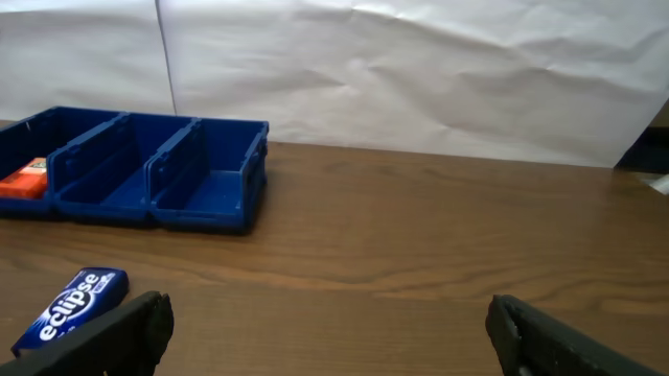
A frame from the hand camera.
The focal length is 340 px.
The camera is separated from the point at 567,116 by 56.1 cm.
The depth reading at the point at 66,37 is 52.5 cm.
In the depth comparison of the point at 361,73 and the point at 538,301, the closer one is the point at 538,301.
